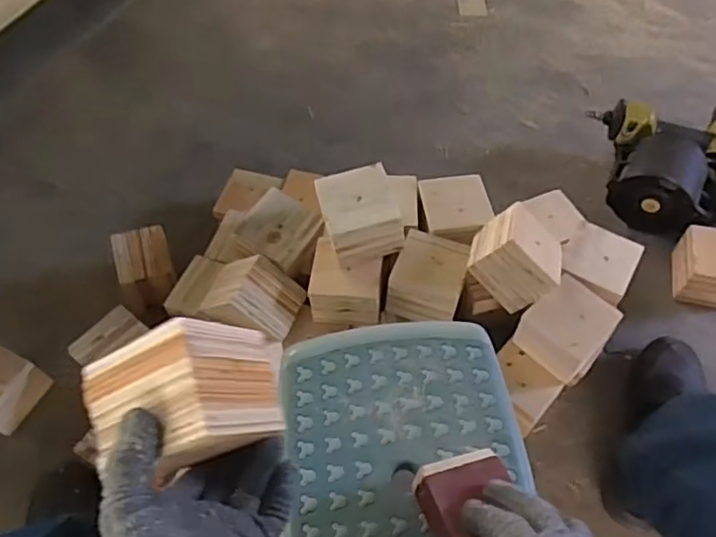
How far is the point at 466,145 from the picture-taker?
3.883 feet

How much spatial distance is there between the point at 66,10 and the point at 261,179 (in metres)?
0.837

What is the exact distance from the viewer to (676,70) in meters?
1.233

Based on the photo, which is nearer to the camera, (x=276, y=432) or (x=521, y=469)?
(x=276, y=432)

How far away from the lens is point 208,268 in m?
0.930

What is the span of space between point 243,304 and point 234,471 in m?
0.369

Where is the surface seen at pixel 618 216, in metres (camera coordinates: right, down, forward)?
(0.445, -0.088, 1.038)

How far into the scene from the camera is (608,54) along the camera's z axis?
128.8cm

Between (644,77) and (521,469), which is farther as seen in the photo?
(644,77)

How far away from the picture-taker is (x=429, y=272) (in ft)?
2.727

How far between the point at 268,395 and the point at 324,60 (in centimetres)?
101.7

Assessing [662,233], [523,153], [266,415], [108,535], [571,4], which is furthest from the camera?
[571,4]

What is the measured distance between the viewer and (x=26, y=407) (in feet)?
3.023

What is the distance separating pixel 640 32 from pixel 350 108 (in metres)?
0.661

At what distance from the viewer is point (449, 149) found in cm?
117.7

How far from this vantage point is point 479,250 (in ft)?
2.676

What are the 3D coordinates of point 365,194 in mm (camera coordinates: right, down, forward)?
(10, -96, 801)

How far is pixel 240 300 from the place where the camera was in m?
0.809

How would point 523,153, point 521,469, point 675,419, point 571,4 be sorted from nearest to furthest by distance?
1. point 521,469
2. point 675,419
3. point 523,153
4. point 571,4

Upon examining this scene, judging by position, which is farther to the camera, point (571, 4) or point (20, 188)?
point (571, 4)

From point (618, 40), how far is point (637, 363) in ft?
2.615

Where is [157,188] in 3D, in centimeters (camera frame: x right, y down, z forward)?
(-38.6, -15.5, 120.7)

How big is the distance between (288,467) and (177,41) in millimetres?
1181
